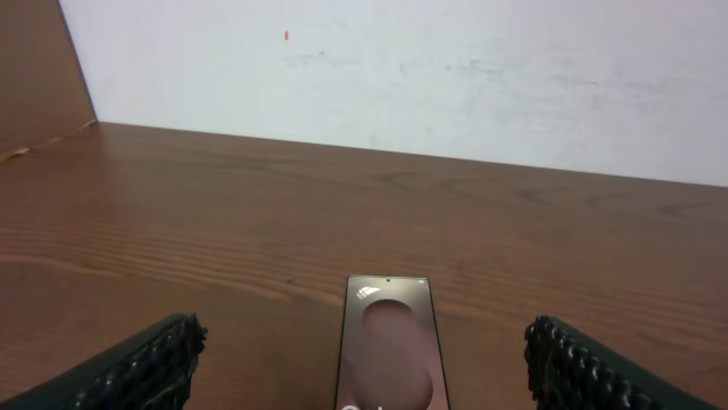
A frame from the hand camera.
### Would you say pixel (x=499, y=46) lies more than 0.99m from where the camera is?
nope

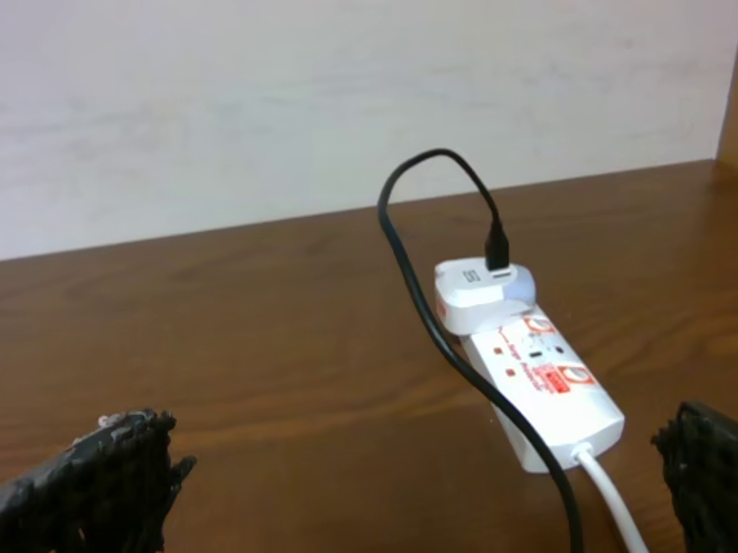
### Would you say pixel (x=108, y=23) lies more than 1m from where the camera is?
nope

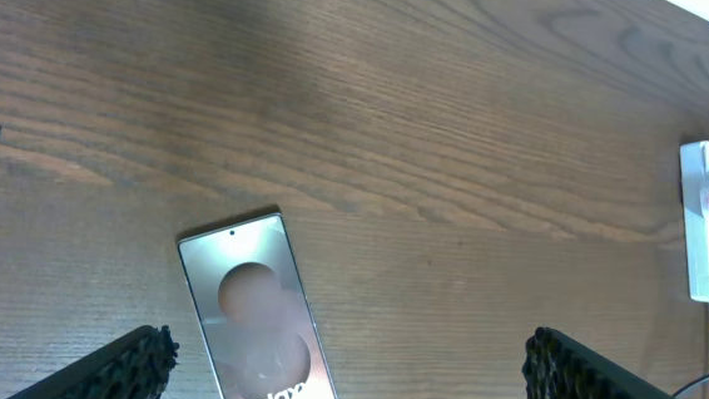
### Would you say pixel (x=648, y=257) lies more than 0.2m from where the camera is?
yep

